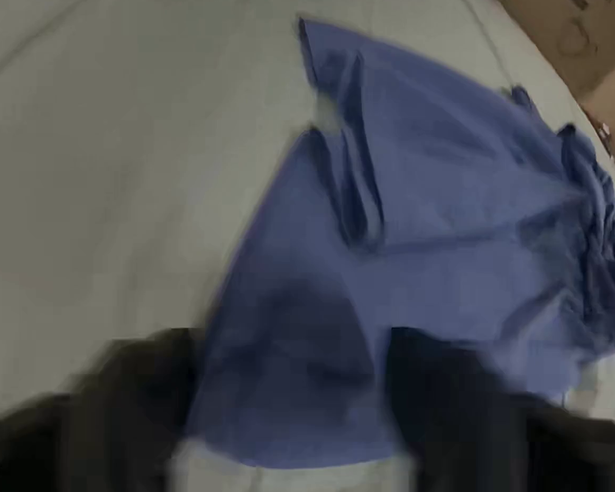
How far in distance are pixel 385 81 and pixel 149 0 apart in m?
0.20

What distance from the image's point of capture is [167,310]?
0.356ft

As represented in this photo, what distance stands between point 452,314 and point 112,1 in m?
0.33

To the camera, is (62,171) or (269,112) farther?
(269,112)

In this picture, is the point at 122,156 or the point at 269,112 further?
the point at 269,112

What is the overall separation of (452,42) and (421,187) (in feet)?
0.87

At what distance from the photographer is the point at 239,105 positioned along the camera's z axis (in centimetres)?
15.1

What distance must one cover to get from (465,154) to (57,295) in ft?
0.82

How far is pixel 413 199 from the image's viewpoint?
0.521 ft

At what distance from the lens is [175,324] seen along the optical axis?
10.7cm

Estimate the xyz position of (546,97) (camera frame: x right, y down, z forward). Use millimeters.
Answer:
(402, -227, 354)

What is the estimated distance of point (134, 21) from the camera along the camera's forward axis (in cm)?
15.1

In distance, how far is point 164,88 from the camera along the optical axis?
140 millimetres

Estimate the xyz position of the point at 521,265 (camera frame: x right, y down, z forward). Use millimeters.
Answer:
(149, 18, 178)

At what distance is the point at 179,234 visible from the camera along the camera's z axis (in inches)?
4.70

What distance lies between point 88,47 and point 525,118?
0.35 m

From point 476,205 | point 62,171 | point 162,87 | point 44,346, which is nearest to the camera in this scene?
point 44,346

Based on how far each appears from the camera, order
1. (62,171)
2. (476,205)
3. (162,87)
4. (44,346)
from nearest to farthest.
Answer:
(44,346), (62,171), (162,87), (476,205)

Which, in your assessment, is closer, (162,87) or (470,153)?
(162,87)

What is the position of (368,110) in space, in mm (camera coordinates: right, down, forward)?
(39, -83, 171)

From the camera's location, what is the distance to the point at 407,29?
0.25 m

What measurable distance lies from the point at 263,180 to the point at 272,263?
40 millimetres

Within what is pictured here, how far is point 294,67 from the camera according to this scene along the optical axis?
6.90 inches
